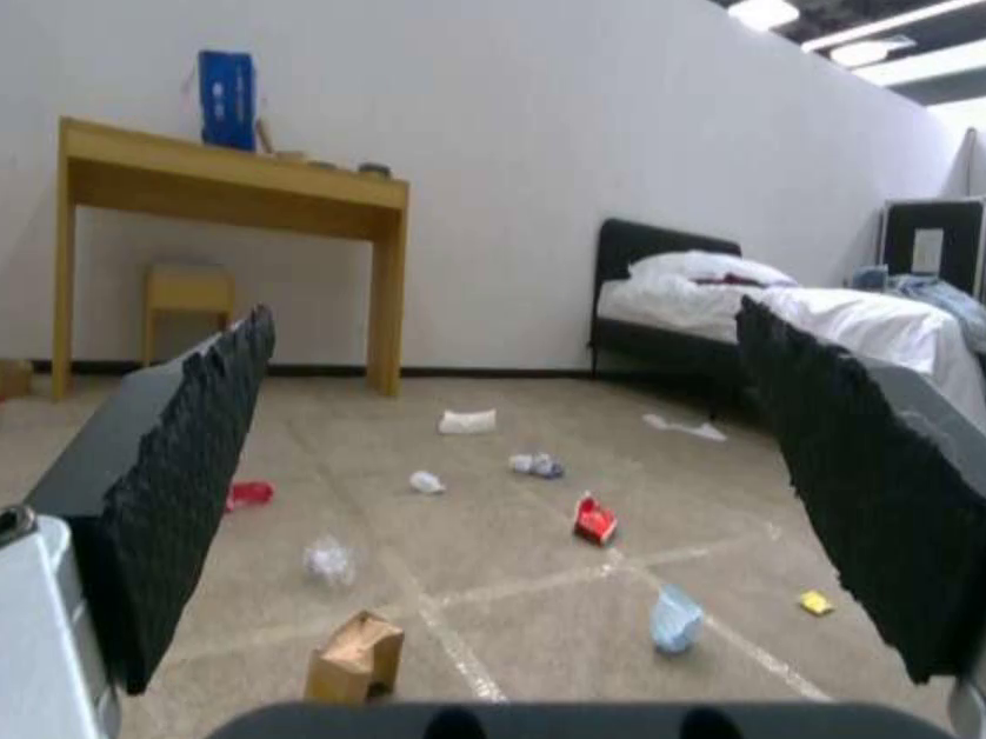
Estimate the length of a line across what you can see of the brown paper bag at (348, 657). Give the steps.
Physical span ≈ 13.1 cm
Edges: (313, 651), (398, 666)
Span in pixels = √((398 - 313)² + (666 - 651)²) = 86 px
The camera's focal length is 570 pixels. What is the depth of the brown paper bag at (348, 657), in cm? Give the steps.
Distance = focal length · physical span / span in pixels = 570 · 13.1 / 86 = 86.8 cm
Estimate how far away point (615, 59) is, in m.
3.780
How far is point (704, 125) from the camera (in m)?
4.197
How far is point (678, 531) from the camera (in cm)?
158.9
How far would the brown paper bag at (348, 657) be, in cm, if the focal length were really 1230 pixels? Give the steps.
Distance = focal length · physical span / span in pixels = 1230 · 13.1 / 86 = 187.4 cm
